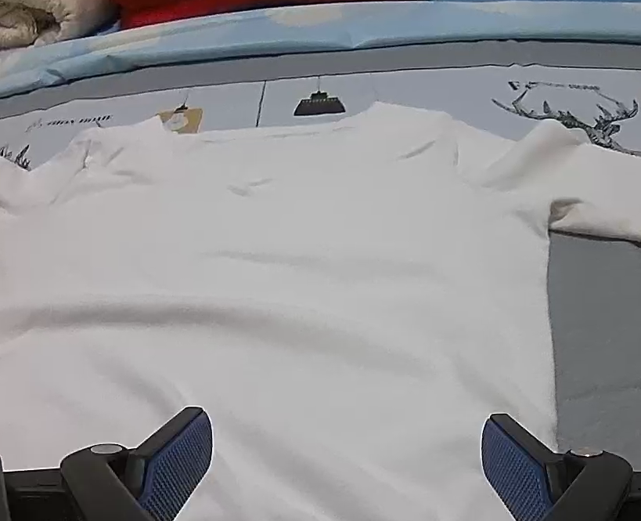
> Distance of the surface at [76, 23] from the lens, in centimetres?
89.0 centimetres.
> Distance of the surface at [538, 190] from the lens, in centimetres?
46.4 centimetres.
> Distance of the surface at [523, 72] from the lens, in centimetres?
69.0 centimetres.
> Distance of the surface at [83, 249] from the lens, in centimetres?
46.0 centimetres.
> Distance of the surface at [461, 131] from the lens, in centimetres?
55.5 centimetres.
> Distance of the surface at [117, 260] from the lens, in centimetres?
44.2 centimetres.
